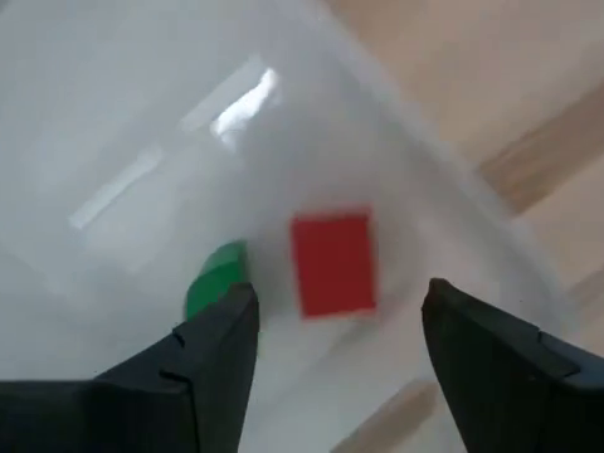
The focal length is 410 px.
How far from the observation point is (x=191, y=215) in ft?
0.547

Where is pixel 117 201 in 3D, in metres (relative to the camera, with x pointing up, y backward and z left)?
(0.010, -0.164, 0.074)

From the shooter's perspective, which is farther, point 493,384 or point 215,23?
point 215,23

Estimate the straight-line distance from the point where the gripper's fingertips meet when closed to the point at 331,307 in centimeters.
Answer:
4.2

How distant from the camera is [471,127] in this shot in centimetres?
16.6

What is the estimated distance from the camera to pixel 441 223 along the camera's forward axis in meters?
0.173

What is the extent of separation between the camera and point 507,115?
0.544 ft

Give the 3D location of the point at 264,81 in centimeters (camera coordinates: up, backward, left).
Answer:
(5.6, -15.8, 1.4)

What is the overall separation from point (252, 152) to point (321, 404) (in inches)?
4.64

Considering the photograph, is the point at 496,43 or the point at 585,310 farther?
the point at 585,310

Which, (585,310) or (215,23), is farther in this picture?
(585,310)

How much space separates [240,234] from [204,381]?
0.355 ft

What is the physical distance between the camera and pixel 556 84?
0.164m

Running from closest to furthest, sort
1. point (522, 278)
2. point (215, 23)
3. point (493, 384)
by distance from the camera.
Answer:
point (493, 384), point (215, 23), point (522, 278)

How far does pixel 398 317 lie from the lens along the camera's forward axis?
0.181m

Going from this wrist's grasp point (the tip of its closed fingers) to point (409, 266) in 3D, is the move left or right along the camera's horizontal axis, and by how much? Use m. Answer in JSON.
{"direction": "right", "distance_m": 0.036}

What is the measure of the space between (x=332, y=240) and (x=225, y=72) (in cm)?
7.6

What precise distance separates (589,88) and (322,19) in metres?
0.112

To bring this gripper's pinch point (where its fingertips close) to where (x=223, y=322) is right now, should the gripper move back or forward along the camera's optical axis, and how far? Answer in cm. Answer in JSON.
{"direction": "back", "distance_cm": 3.1}

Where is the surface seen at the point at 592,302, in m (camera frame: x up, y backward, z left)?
(-0.035, -0.184, -0.133)

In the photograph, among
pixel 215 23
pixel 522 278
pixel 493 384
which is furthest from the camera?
pixel 522 278

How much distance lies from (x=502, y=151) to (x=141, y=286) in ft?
0.528

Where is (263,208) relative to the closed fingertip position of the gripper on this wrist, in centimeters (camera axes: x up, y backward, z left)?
(2.8, -5.8, 2.6)

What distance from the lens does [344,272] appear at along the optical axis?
149mm

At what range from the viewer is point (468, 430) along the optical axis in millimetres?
81

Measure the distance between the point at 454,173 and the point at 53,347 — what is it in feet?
0.587

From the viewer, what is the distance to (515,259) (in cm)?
17.8
